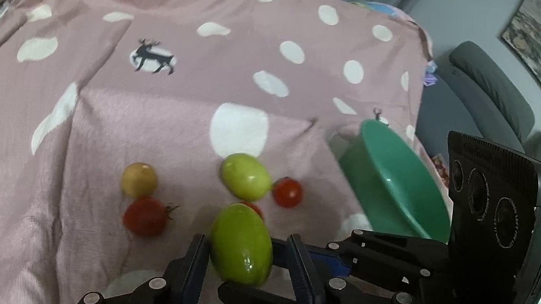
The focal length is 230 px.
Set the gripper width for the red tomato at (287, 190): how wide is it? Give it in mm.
Just about 28 mm.
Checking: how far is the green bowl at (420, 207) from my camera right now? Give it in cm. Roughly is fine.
Around 31 cm.
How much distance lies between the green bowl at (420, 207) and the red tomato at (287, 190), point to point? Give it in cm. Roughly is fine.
Looks like 27 cm.
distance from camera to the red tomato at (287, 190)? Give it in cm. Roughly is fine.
That's 21 cm.
